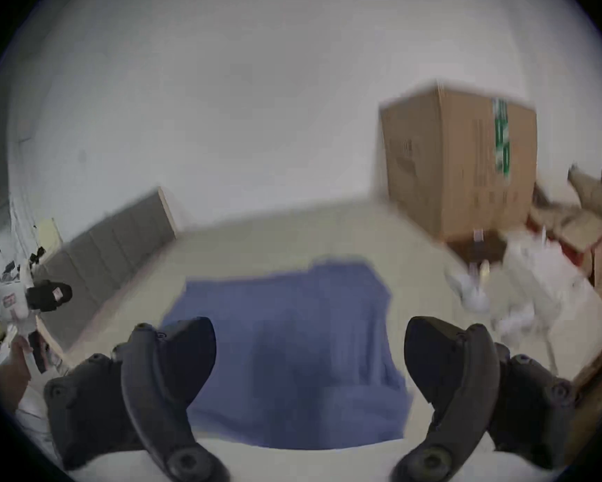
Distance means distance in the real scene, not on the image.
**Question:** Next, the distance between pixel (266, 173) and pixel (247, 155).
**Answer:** 15.9 cm

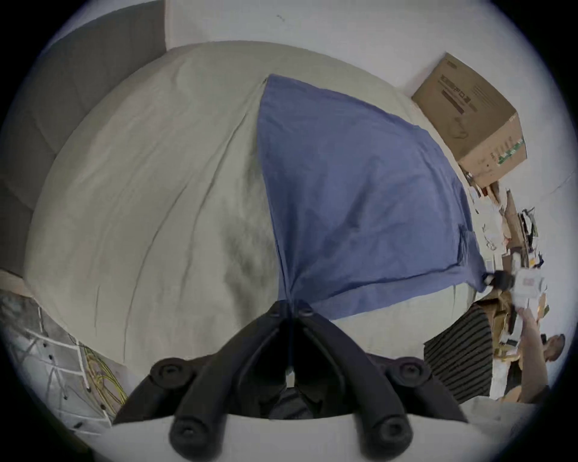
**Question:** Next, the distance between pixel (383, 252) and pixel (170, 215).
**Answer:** 26.4 cm

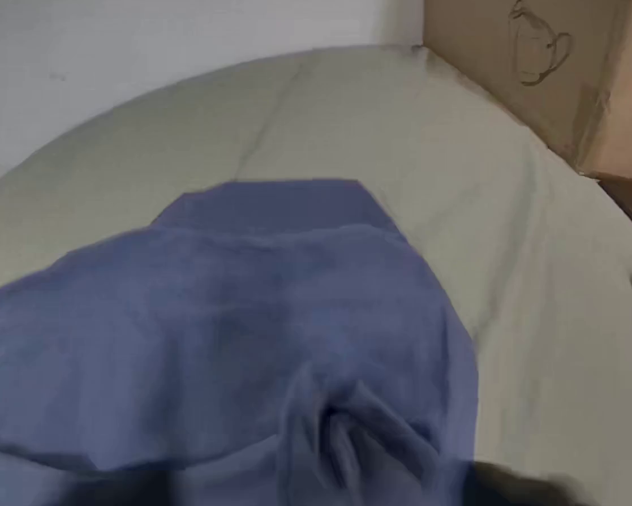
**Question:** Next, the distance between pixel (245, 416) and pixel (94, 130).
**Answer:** 74.6 cm

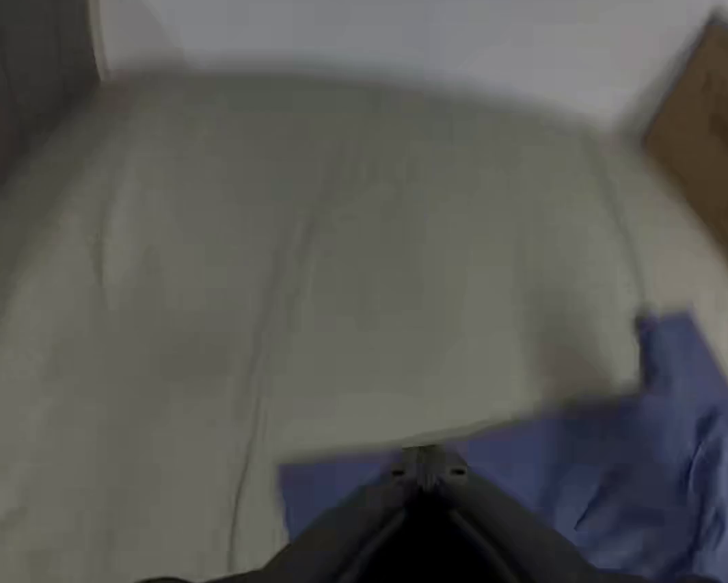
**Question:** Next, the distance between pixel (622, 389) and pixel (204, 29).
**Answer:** 105.4 cm

